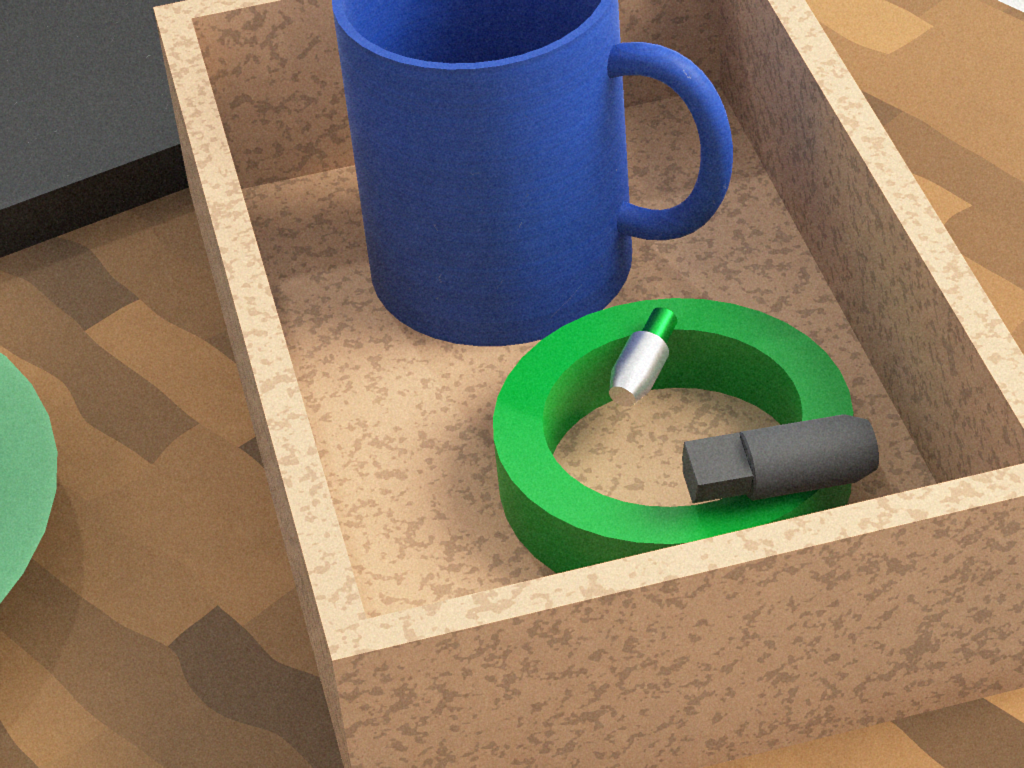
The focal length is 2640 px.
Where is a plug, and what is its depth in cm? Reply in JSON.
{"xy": [642, 358], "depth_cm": 77.8}
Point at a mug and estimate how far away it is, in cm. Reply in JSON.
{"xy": [507, 159], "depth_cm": 78.7}
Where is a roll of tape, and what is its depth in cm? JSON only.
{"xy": [695, 360], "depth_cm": 80.6}
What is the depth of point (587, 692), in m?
0.676
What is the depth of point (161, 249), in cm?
89.0
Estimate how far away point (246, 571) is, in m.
0.774
